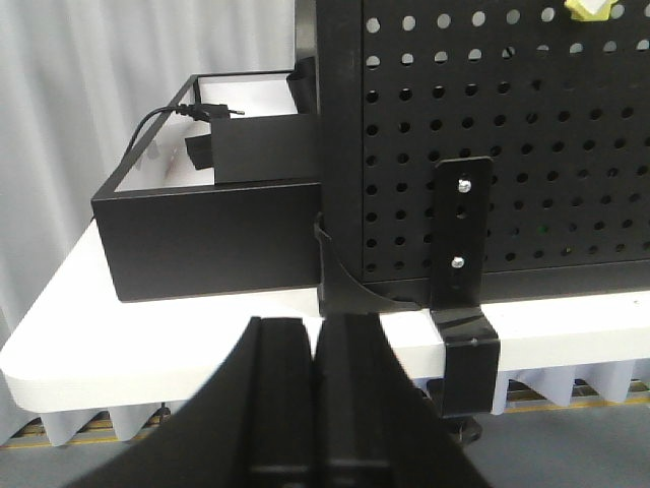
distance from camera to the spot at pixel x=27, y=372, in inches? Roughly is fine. 11 inches
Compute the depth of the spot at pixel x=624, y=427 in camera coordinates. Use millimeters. 1245 millimeters
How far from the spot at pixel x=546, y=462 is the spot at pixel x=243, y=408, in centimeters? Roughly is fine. 133 centimeters
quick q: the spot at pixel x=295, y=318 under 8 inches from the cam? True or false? true
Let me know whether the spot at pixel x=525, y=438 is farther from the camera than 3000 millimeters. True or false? false
